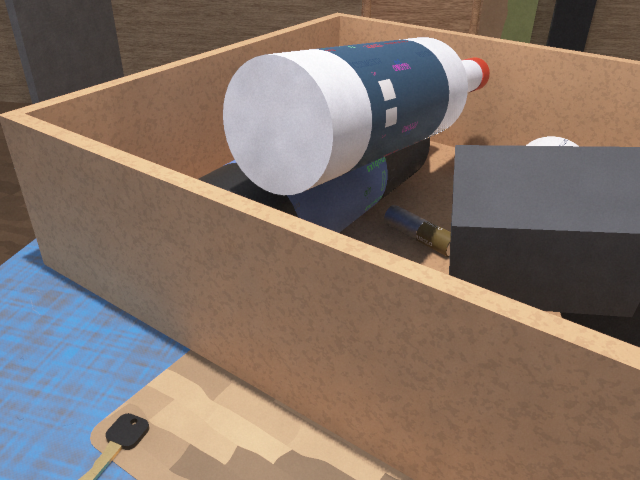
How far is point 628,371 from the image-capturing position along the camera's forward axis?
7.61 inches

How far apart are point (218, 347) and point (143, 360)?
2.05 inches

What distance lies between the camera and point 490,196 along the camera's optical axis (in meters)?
0.269

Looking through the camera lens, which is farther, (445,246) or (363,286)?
(445,246)

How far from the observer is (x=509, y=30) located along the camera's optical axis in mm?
2804

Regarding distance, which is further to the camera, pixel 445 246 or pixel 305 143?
pixel 445 246

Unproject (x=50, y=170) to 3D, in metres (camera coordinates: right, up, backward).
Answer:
(-0.173, 0.045, -0.368)

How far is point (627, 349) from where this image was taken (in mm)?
199

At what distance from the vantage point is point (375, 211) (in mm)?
509

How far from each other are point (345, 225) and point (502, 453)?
22.8 centimetres

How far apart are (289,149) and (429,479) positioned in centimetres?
18.3

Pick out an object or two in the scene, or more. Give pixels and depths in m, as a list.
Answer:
- bottle (341, 107): 0.297 m
- key (119, 441): 0.303 m

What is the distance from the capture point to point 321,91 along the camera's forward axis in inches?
11.32

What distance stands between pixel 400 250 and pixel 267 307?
187 millimetres

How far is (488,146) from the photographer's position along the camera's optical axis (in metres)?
0.291

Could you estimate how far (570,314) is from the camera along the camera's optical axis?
1.143 feet

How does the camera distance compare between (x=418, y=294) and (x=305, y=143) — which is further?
(x=305, y=143)

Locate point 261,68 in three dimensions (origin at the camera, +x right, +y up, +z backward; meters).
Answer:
(-0.031, 0.091, -0.304)
